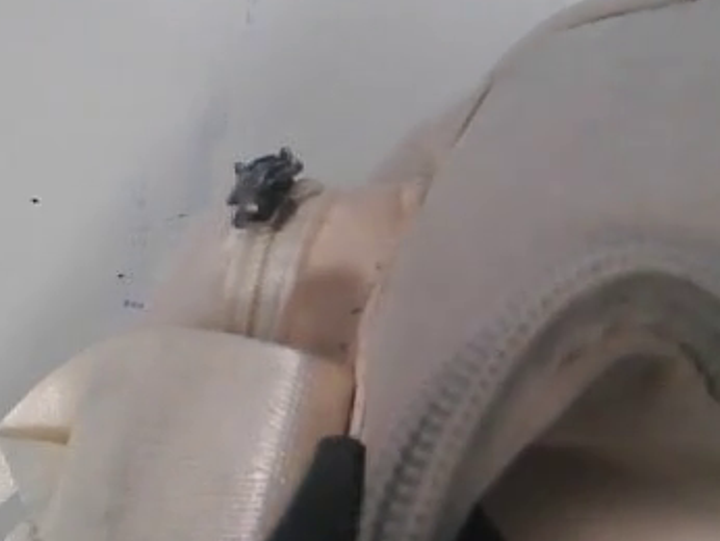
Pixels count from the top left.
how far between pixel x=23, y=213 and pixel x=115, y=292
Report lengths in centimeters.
roughly 4.6 cm
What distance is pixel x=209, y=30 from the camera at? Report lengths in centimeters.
roughly 40.7 cm
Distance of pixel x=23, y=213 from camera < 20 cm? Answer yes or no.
no
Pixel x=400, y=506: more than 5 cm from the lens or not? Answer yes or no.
yes
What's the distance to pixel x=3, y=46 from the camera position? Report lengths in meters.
roughly 0.396 m
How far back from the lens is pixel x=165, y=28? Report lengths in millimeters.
roughly 406 mm
